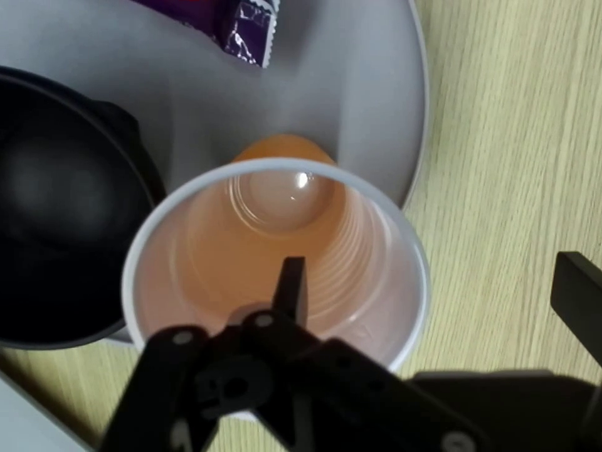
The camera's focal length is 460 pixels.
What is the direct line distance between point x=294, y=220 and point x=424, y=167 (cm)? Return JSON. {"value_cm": 7.6}
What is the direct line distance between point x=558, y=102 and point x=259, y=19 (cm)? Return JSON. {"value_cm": 15.6}
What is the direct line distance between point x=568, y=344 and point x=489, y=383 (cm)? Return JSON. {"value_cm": 23.6}
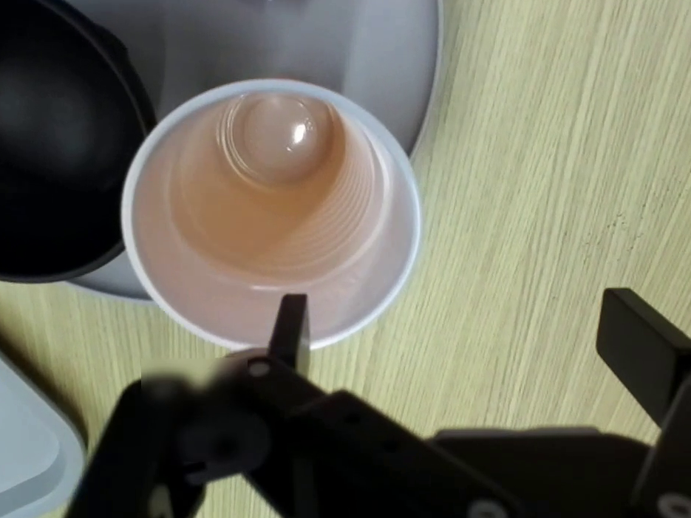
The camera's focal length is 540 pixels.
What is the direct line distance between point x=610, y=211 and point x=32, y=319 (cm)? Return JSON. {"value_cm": 33.3}
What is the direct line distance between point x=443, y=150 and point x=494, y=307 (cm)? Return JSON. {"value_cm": 10.2}
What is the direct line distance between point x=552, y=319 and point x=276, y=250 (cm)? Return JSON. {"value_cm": 18.3}
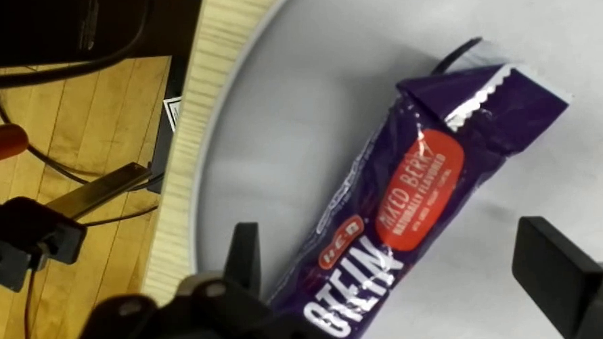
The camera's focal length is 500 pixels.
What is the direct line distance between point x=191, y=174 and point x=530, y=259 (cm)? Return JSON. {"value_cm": 12.4}
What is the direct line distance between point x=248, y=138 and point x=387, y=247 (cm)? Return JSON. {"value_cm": 6.5}
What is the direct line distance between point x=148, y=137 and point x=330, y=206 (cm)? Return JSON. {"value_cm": 83.2}
